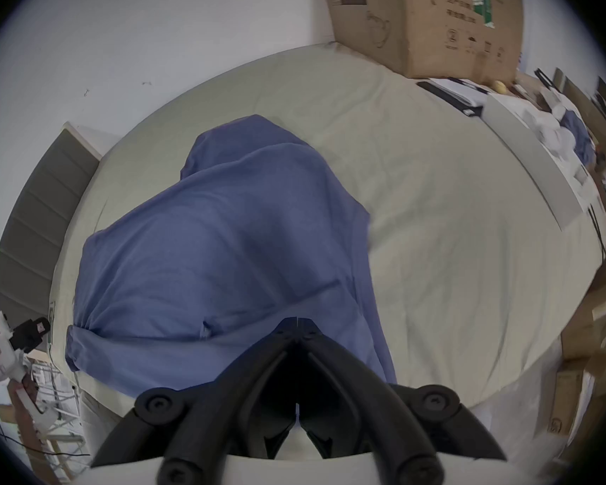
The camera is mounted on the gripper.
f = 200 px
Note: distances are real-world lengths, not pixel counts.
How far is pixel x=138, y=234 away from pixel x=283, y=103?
Roughly 380 millimetres.
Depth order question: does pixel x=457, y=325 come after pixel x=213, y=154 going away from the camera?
No.
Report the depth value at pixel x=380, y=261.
Roughly 192 millimetres.
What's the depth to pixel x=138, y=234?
Roughly 263 millimetres.
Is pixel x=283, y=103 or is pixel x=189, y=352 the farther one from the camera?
Pixel x=283, y=103.
